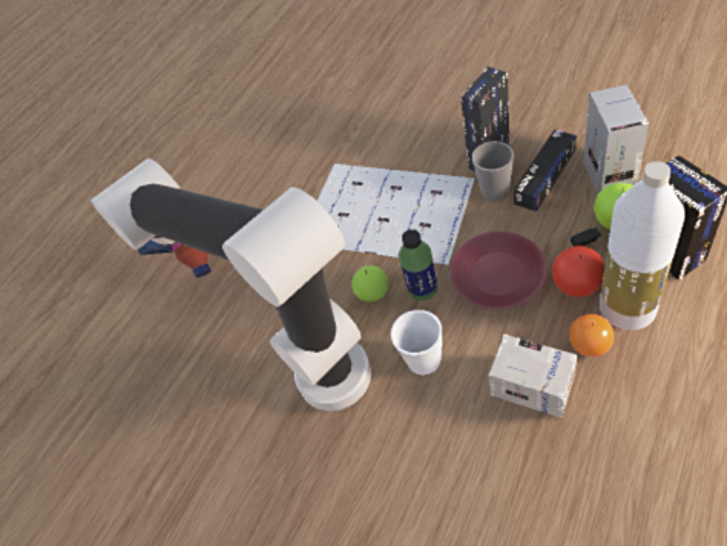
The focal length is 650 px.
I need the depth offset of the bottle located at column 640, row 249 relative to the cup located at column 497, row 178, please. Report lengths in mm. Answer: -306 mm.
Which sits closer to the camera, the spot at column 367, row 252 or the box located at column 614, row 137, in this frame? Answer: The box located at column 614, row 137.
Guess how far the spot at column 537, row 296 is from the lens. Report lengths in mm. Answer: 1072 mm.
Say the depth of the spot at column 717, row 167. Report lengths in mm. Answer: 1149 mm.
